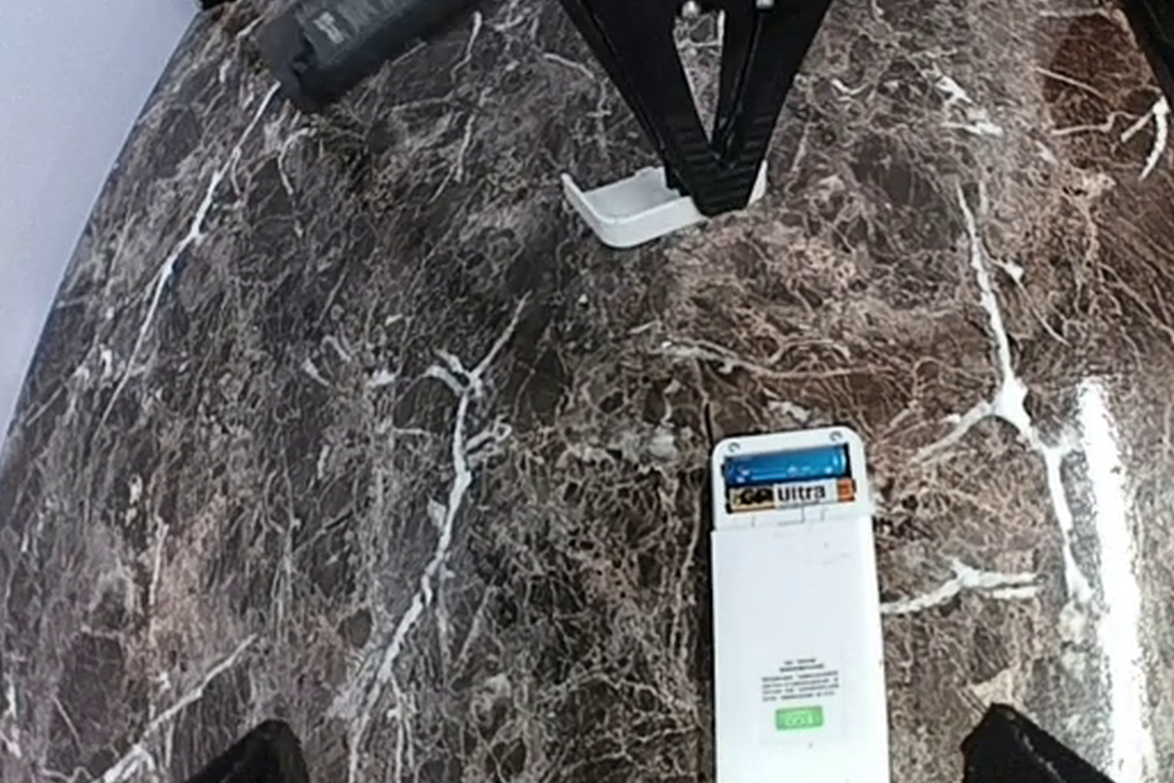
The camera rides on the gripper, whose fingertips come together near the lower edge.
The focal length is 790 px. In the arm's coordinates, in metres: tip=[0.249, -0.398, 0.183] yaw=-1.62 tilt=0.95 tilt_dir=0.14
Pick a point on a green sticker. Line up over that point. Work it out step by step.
Green sticker: at (805, 717)
Where the gripper would land: (762, 756)
Gap right in the image ≈ 0.014 m
Gap up in the image ≈ 0.012 m
Image right, in the arm's axes = (cos(yaw), sin(yaw)) = (cos(-1.62), sin(-1.62)) = (-0.049, -0.999)
Image up, in the arm's axes = (-sin(yaw), cos(yaw)) = (0.999, -0.049)
Move = gap right * image right + gap up * image up = 0.014 * (-0.049, -0.999) + 0.012 * (0.999, -0.049) = (0.011, -0.015) m
New position = tip + move = (0.249, -0.398) + (0.011, -0.015) = (0.260, -0.413) m
Length of the move = sqrt(0.011^2 + (-0.015)^2) = 0.019 m
Lined up before moving (within 0.02 m)? 0.019 < 0.02, so yes
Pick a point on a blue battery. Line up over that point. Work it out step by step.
Blue battery: at (818, 464)
Where the gripper would land: (762, 756)
Gap right in the image ≈ 0.025 m
Gap up in the image ≈ 0.097 m
Image right, in the arm's axes = (cos(yaw), sin(yaw)) = (cos(-1.62), sin(-1.62)) = (-0.049, -0.999)
Image up, in the arm's axes = (-sin(yaw), cos(yaw)) = (0.999, -0.049)
Move = gap right * image right + gap up * image up = 0.025 * (-0.049, -0.999) + 0.097 * (0.999, -0.049) = (0.096, -0.030) m
New position = tip + move = (0.249, -0.398) + (0.096, -0.030) = (0.345, -0.428) m
Length of the move = sqrt(0.096^2 + (-0.030)^2) = 0.101 m
Lined up before moving (within 0.02 m)? 0.101 >= 0.02, so no
